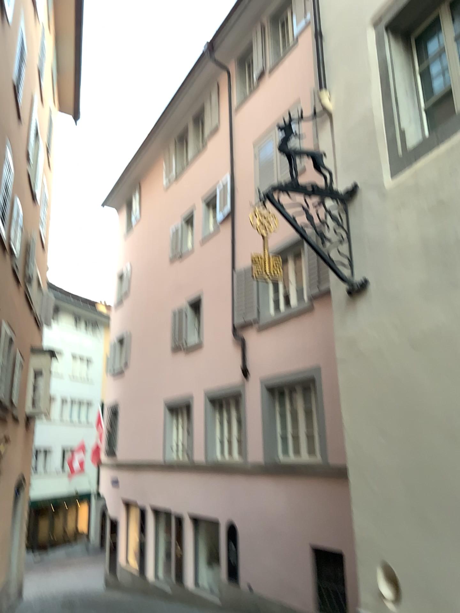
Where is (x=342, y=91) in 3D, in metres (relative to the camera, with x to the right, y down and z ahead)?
(1.05, -2.01, 4.80)

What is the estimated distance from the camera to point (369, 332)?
424 centimetres

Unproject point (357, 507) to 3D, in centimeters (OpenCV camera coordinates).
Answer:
(104, 168, 424)

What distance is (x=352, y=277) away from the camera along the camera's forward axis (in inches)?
177

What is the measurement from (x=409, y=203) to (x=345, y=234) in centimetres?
83

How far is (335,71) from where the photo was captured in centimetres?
489

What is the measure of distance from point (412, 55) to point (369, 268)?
1816 millimetres

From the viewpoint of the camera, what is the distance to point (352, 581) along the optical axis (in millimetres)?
4320

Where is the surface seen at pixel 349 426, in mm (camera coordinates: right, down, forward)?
(1027, 1050, 4418)

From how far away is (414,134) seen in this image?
13.4 feet

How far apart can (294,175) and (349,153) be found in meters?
0.53

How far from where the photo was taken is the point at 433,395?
3.52 meters

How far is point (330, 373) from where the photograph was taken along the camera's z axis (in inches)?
188

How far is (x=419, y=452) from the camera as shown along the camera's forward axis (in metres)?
3.61

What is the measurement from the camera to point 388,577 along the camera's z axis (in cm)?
381
